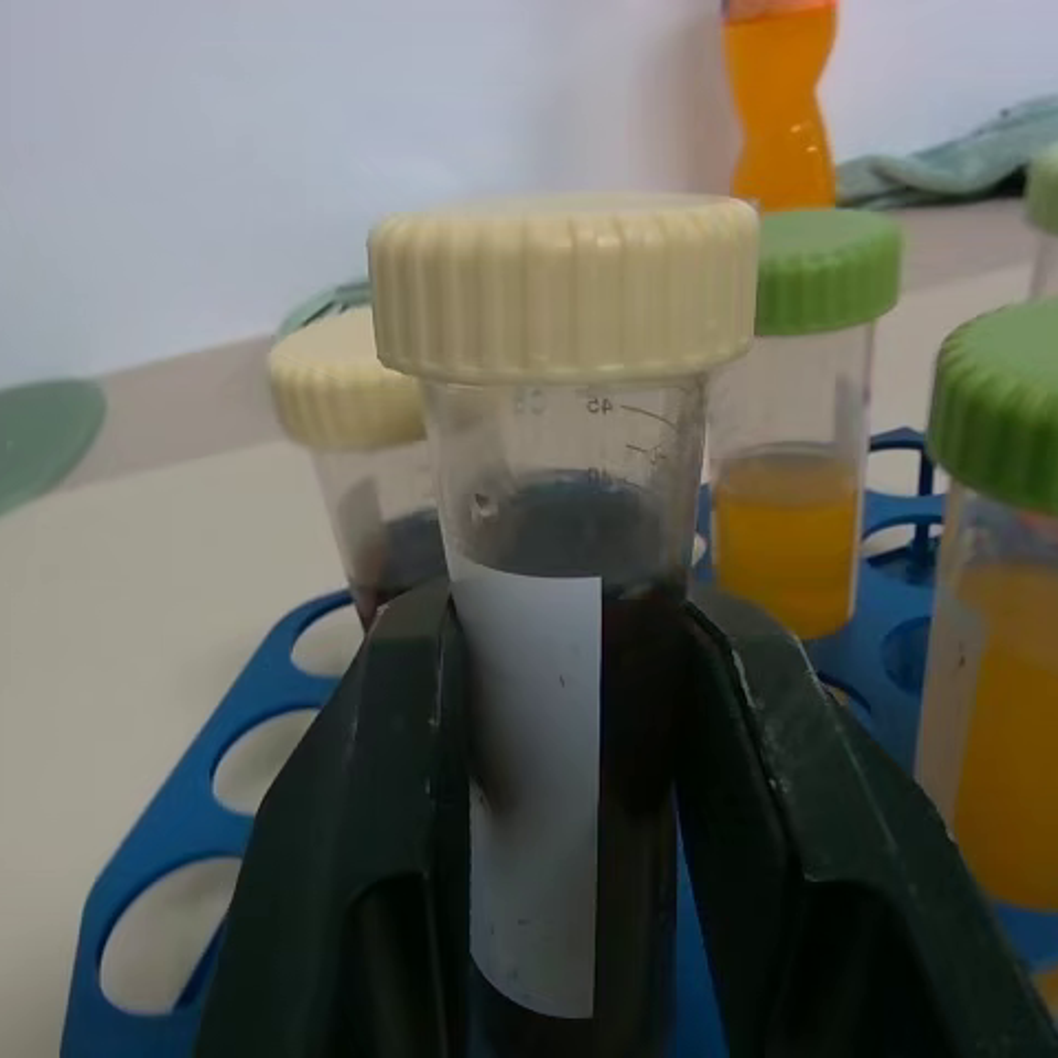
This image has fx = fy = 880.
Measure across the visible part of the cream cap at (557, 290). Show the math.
Actual size ≈ 3.1 cm
Edge pixels: (374, 295), (753, 285)
Size in the image = √((753 − 374)² + (295 − 285)²) = 379 px
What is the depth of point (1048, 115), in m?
0.56
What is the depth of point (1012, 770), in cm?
10.9
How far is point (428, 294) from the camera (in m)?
0.07
